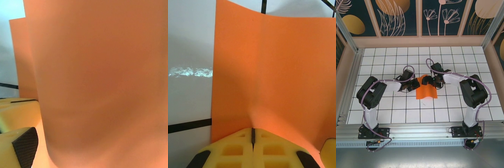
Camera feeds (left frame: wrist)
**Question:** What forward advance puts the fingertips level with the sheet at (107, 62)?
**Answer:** about 2.7 cm

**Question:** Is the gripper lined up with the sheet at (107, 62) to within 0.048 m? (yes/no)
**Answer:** yes

